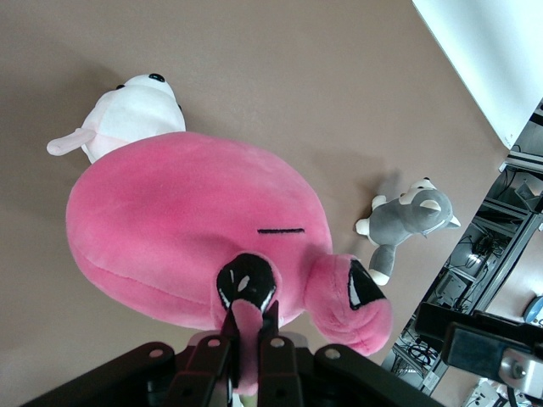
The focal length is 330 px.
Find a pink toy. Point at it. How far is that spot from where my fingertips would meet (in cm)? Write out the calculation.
Where the fingertips would meet: pixel (253, 331), depth ≈ 16.4 cm
Pink toy: pixel (191, 225), depth ≈ 17.4 cm
Ahead = object depth − fingertip depth = 17.4 − 16.4 = 1.0 cm
Right of the fingertips ≈ -3.3 cm
Down from the fingertips ≈ -5.3 cm
Distance = √(ahead² + right² + down²) = √(1.0² + (-3.3)² + (-5.3)²) = 6.3 cm
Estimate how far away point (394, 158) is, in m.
0.786
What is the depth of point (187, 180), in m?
0.183
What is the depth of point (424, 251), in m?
1.037
